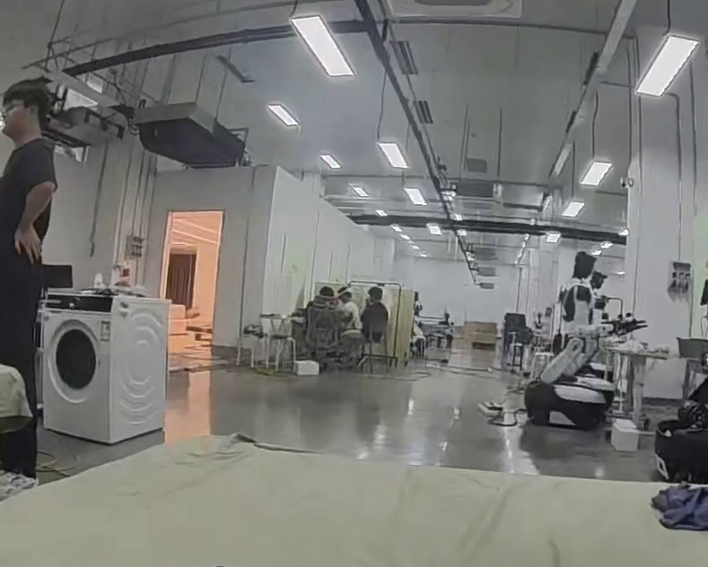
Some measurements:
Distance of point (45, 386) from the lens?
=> Around 2.72 m.
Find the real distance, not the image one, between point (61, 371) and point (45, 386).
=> Around 0.16 m.
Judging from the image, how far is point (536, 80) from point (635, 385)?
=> Around 5.96 m.
